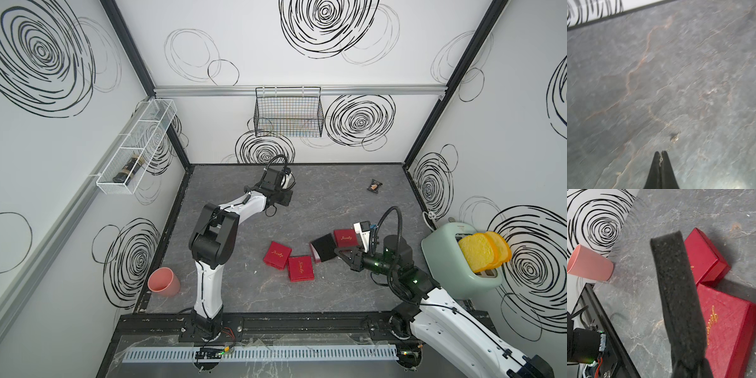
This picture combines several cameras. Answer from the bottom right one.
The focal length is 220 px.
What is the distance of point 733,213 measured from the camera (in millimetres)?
323

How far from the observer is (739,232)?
11.88 inches

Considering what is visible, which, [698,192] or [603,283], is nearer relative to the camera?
[698,192]

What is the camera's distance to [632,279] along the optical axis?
535 millimetres

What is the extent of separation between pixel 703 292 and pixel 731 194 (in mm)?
172

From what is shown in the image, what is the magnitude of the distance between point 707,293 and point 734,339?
66mm

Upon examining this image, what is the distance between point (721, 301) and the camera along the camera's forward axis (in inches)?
9.95

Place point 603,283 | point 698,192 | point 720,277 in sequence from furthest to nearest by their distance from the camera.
point 603,283
point 698,192
point 720,277

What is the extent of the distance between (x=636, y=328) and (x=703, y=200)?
0.27 m

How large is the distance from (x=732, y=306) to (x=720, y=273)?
0.07m

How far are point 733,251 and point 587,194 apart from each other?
0.58 metres

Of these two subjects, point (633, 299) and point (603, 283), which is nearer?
point (633, 299)

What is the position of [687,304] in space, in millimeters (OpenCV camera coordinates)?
(11, 7, 87)

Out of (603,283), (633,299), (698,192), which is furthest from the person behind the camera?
(603,283)

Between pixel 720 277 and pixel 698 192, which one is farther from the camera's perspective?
pixel 698 192

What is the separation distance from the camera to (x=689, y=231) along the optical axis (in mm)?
404

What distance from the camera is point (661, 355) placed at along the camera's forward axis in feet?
1.22

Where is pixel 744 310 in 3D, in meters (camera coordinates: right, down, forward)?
(0.087, 0.026, 0.224)

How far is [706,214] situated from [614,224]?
1.550ft

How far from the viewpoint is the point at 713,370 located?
239mm

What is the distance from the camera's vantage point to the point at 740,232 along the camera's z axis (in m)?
0.30

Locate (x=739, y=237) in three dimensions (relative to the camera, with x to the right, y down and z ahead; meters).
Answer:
(0.115, -0.063, 0.301)

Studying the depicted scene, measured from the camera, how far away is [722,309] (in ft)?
0.81
